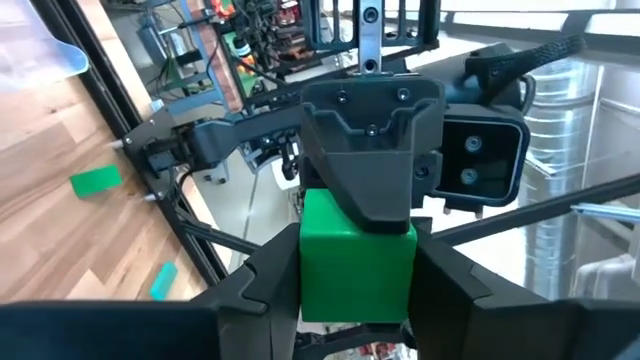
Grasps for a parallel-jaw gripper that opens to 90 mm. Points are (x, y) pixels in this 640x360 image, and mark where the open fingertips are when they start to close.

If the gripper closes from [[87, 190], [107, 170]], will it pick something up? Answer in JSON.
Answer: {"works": false, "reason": "slips"}

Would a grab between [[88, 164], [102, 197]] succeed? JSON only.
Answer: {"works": true}

